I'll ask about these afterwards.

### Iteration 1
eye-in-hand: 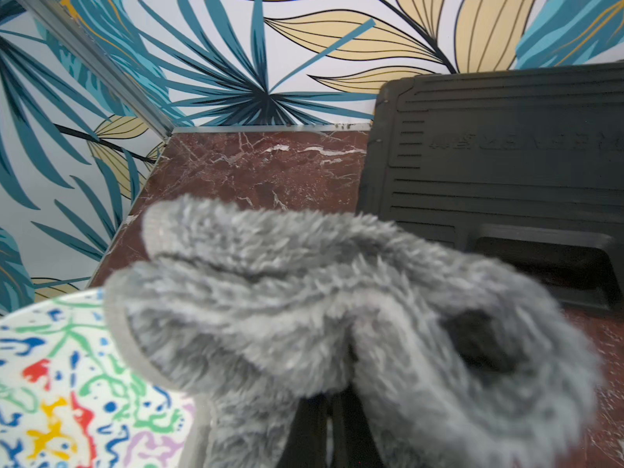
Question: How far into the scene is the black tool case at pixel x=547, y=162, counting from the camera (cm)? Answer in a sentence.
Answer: The depth is 26.1 cm.

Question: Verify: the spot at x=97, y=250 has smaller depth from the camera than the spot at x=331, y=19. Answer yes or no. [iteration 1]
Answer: No


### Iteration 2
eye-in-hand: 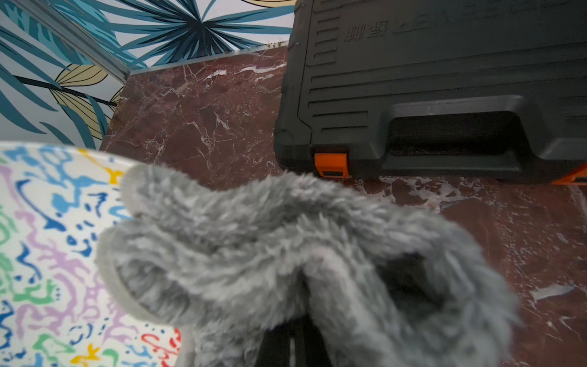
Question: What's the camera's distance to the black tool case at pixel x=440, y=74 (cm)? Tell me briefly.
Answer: Close to 22.3 cm.


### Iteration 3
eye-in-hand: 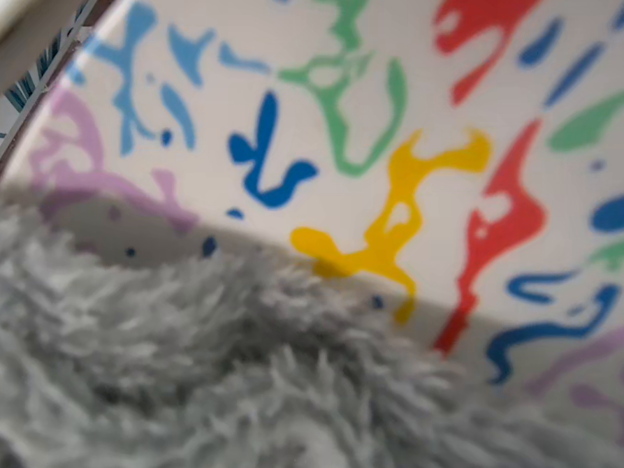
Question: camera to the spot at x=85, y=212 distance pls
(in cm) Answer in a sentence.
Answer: It's roughly 6.0 cm from the lens.

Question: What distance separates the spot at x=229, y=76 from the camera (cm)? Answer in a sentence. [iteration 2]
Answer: Its depth is about 43.3 cm.

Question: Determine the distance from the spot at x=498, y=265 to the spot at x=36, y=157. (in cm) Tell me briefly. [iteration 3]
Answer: About 6.3 cm, straight-line.

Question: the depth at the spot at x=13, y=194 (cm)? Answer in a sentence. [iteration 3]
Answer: It's about 5.9 cm away.

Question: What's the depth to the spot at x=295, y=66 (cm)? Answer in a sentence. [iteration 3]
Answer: The spot at x=295, y=66 sits about 5.6 cm away.

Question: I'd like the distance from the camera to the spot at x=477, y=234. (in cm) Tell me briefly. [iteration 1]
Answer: 25.7 cm from the camera.

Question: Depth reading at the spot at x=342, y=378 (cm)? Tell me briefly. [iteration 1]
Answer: 7.9 cm or so.

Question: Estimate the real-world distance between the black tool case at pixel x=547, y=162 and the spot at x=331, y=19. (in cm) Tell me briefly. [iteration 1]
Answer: approx 31.4 cm

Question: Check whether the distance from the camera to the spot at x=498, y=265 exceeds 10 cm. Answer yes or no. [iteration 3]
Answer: No

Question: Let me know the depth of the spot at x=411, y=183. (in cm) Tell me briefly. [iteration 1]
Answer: 30.1 cm from the camera.

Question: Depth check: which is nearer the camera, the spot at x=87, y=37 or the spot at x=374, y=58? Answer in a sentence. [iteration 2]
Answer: The spot at x=374, y=58 sits closer.

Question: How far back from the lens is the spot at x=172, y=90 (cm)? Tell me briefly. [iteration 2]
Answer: 47.9 cm, roughly.

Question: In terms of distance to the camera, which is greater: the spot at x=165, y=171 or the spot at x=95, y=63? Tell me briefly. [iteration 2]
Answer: The spot at x=95, y=63, I'd say.

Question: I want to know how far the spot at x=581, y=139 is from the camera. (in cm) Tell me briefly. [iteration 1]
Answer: Estimated at 26.0 cm.

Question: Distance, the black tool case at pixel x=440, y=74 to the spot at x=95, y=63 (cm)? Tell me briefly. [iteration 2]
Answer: About 74.3 cm.

